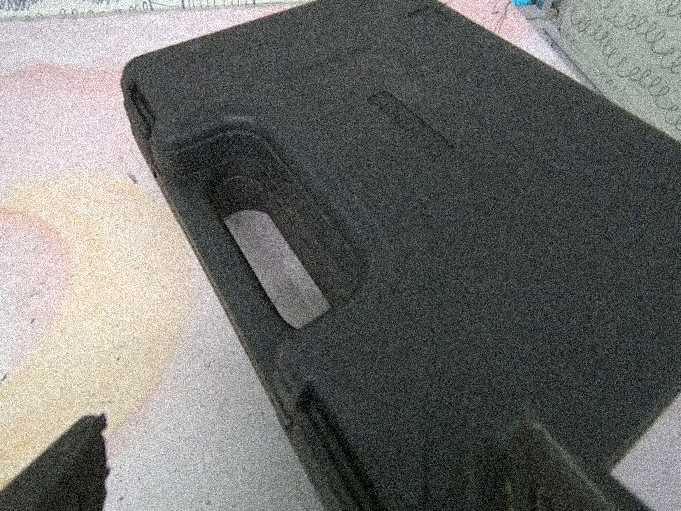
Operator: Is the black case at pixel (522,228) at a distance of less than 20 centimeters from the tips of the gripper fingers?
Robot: Yes
